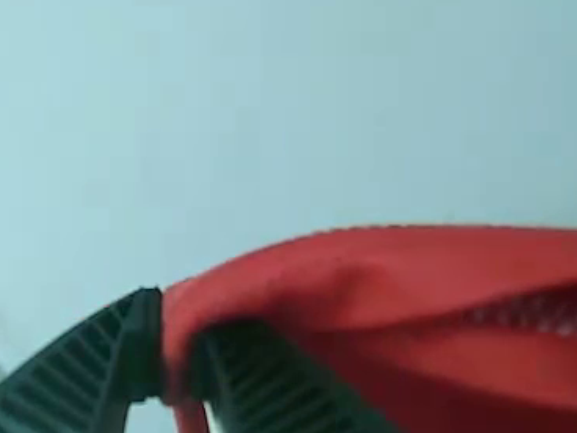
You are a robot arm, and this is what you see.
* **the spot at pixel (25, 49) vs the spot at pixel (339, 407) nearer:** The spot at pixel (339, 407).
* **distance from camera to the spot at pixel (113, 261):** 53.9 cm.
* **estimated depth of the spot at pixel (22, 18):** 48.8 cm.
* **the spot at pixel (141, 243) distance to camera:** 53.6 cm.
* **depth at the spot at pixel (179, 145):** 51.6 cm.
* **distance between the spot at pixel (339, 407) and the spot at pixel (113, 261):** 46.2 cm.
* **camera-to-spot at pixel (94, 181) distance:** 52.0 cm.
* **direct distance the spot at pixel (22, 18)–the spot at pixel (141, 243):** 18.8 cm.
